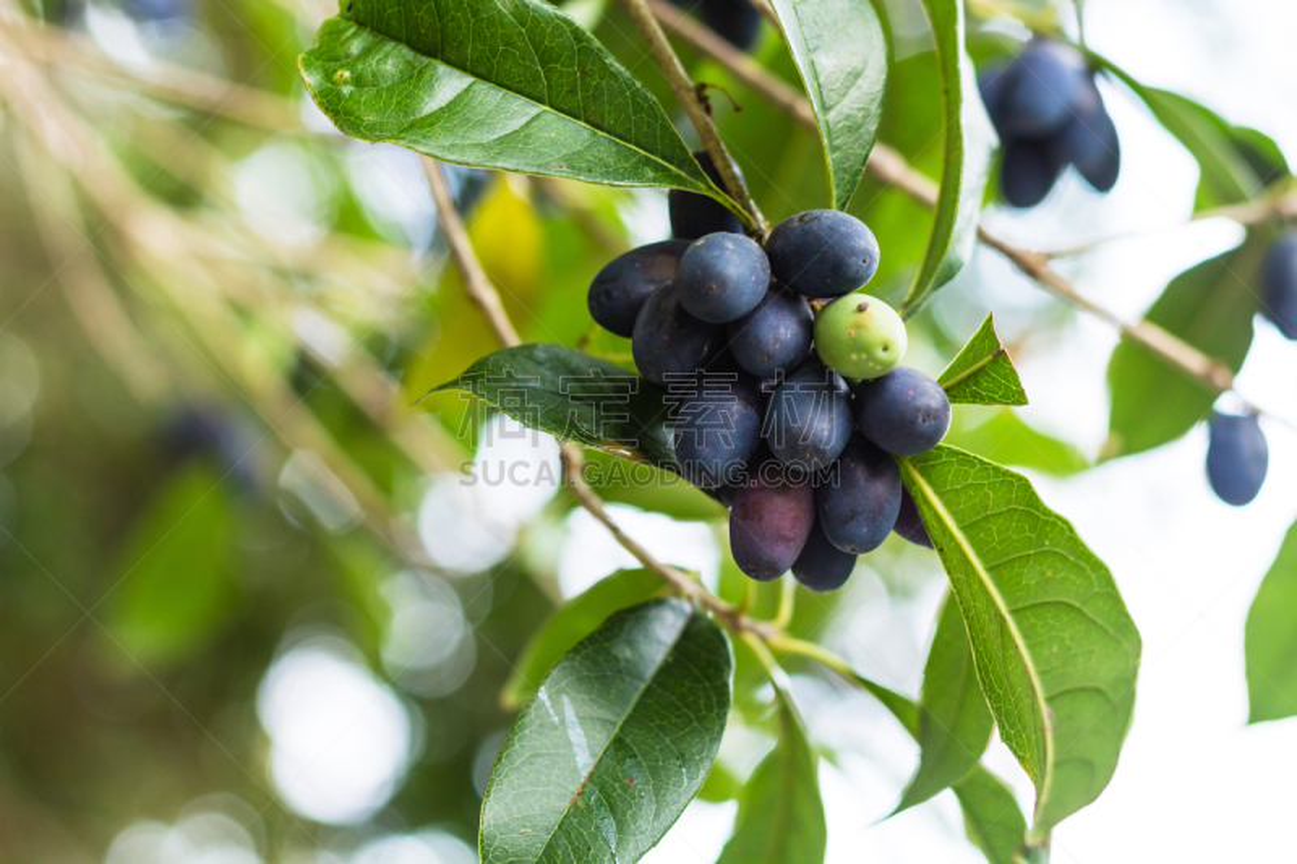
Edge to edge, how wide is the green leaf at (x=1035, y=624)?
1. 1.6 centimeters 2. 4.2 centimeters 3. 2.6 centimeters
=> 3
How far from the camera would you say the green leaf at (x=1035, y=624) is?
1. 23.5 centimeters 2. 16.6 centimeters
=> 2
